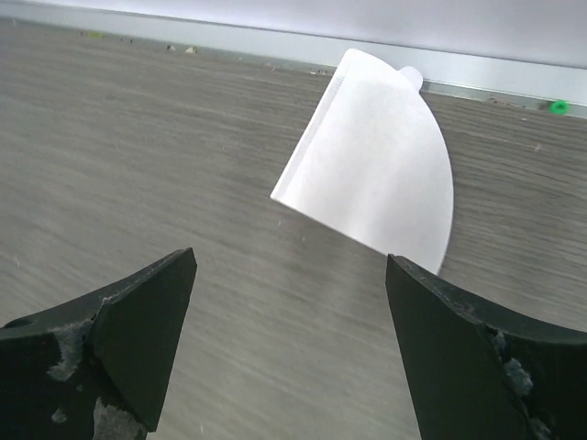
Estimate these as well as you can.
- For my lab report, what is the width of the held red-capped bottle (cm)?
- I can't find the held red-capped bottle in this picture.
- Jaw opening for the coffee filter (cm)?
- Roughly 10.3 centimetres.
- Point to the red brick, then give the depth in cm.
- I don't see a red brick.
